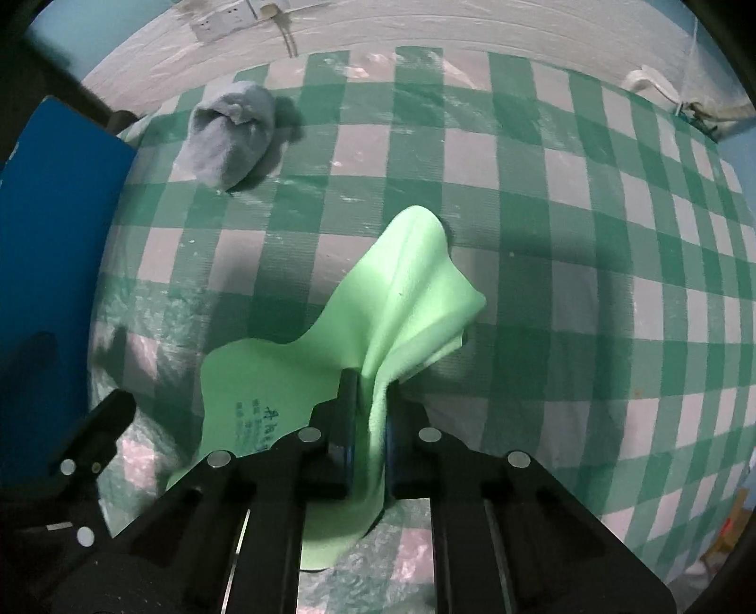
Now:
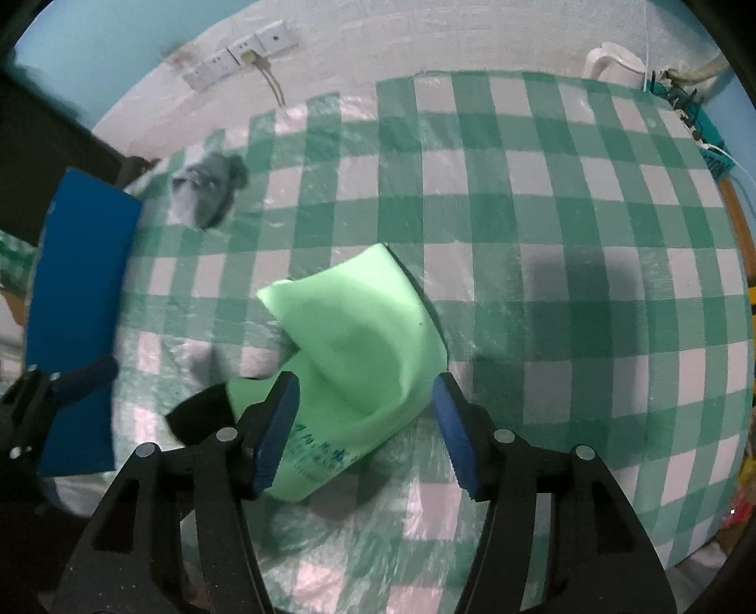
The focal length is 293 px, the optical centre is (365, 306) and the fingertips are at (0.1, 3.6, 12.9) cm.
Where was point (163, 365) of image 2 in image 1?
[163, 387]
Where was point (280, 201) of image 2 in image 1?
[355, 167]
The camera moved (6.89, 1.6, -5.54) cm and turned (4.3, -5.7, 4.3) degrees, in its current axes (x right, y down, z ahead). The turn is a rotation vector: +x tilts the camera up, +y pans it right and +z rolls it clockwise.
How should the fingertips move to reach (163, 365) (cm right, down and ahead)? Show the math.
Same point in image 1: (163, 387)
Lens distortion: noticeable, but triangulation still works here
With the camera's turn undone = (163, 387) rotated by (-4.3, 5.7, -4.3) degrees = (206, 419)
Parallax in y = 419 - 365 = 54 px
Pixels from centre = 419 - 306 = 113 px
Depth = (focal length * move down - pixels from centre * move ahead) / parallax = (293 * 1.6 - 113 * (-5.54)) / 54 = (468.8 - (-626.02)) / 54 = 1094.82 / 54 = 20.3 cm
Right of the camera: about -17.3 cm
Down from the camera: about 5.1 cm
From the fingertips = (right, down, depth) - fingertips = (-17.3, 5.1, 20.3) - (0.1, 3.6, 12.9) = (-17.4, 1.5, 7.4) cm
Between the fingers? no
